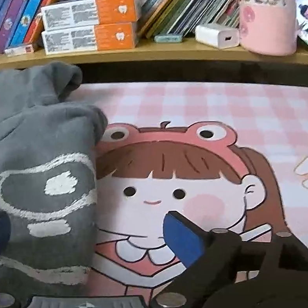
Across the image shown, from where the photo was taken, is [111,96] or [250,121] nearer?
[250,121]

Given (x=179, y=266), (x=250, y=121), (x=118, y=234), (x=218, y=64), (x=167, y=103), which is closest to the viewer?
(x=179, y=266)

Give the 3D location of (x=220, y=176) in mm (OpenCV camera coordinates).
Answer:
(53, 18, 227)

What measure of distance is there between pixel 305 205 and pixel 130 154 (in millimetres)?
155

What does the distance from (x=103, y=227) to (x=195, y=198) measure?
0.07 m

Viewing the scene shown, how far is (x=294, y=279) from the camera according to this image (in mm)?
65

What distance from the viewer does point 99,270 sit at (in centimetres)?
16.1

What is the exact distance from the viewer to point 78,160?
200 mm

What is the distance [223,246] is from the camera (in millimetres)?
87

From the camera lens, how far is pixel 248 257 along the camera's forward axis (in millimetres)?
85

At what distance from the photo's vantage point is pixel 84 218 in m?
0.17

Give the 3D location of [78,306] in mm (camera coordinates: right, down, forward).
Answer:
(-14, 32, 54)

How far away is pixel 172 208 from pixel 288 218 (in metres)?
0.09

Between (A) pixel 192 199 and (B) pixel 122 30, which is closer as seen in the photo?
(A) pixel 192 199

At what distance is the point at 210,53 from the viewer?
0.38 meters

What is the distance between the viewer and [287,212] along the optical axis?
192mm

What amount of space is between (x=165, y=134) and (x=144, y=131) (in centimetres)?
2.1

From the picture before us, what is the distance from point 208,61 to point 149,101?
5.79 inches

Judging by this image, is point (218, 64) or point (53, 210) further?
point (218, 64)

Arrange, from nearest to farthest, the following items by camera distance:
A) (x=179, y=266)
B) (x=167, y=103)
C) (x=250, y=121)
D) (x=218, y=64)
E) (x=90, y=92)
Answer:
(x=179, y=266) < (x=250, y=121) < (x=167, y=103) < (x=90, y=92) < (x=218, y=64)

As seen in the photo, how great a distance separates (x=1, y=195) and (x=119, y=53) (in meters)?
0.29

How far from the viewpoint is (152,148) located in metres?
0.27

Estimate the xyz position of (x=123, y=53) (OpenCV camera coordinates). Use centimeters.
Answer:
(-4.1, -14.5, 40.3)
